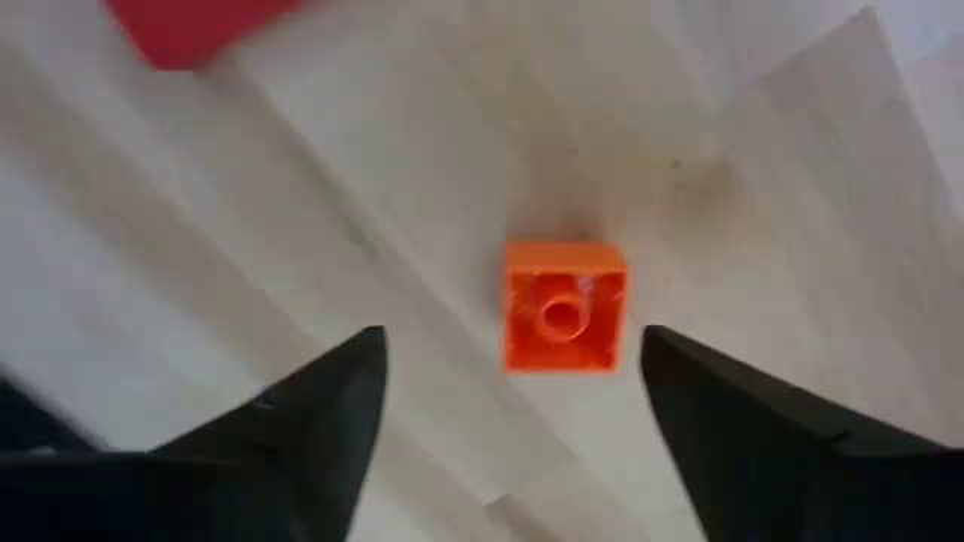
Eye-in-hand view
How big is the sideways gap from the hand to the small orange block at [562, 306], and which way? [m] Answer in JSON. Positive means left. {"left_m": -0.012}
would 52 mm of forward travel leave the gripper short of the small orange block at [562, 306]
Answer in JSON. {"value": false}
